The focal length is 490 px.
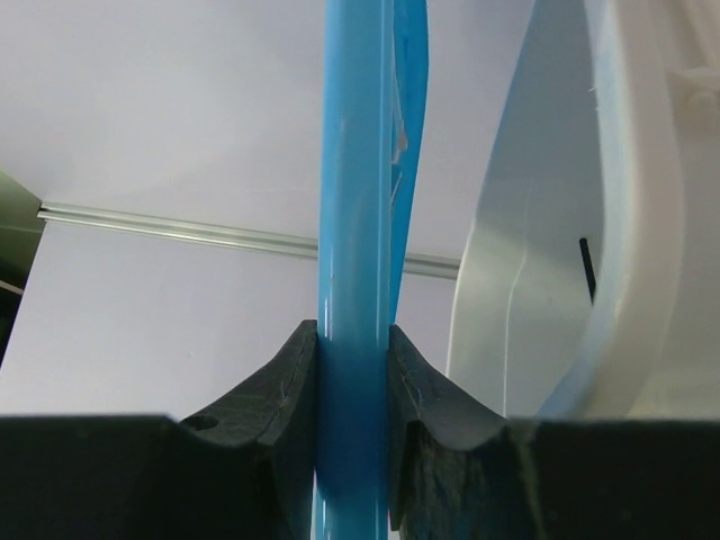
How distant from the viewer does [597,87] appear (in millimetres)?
122

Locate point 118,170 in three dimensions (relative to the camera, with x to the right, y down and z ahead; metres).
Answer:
(-0.365, -0.150, 0.728)

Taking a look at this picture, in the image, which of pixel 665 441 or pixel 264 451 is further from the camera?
pixel 264 451

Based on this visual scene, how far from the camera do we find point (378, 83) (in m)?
0.128

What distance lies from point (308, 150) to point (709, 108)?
492mm

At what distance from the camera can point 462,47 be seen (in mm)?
387

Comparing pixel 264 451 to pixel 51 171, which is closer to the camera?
pixel 264 451

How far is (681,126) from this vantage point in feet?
0.385

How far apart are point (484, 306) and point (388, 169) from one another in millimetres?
327

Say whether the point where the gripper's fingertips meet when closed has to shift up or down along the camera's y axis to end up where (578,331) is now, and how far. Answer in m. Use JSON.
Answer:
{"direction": "down", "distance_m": 0.033}

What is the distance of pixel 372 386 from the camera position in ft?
0.387

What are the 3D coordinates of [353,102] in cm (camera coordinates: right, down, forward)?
(-0.2, -4.3, 12.7)

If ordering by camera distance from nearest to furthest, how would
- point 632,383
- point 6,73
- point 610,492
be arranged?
point 610,492
point 632,383
point 6,73

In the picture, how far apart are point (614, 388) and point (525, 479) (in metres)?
0.080

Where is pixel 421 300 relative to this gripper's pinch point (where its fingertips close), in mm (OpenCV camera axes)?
(107, 33, 690)

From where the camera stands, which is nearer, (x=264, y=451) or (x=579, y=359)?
(x=264, y=451)

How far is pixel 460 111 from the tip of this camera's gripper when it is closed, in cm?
36.8

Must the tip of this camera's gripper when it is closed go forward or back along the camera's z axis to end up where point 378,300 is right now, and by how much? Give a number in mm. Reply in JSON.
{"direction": "back", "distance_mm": 28}

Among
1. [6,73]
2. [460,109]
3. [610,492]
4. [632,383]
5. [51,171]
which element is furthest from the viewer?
[51,171]

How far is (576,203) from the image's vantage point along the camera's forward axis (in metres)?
0.341

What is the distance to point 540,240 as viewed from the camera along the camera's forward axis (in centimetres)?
37.9

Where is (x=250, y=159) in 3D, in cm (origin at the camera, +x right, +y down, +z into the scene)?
(-14.1, -14.2, 62.3)

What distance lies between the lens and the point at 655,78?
0.110 metres

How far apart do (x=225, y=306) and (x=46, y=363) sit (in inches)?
12.92

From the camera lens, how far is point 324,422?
0.384 feet

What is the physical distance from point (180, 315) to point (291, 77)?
1.752 feet

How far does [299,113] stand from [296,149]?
75 mm
